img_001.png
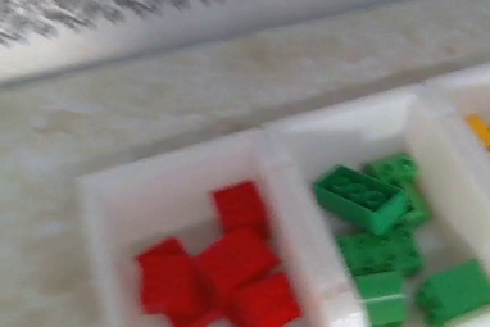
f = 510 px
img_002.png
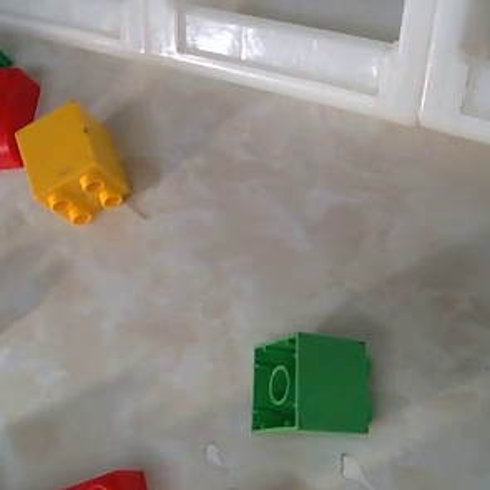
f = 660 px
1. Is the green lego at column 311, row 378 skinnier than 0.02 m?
no
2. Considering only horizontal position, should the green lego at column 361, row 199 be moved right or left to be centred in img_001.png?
left
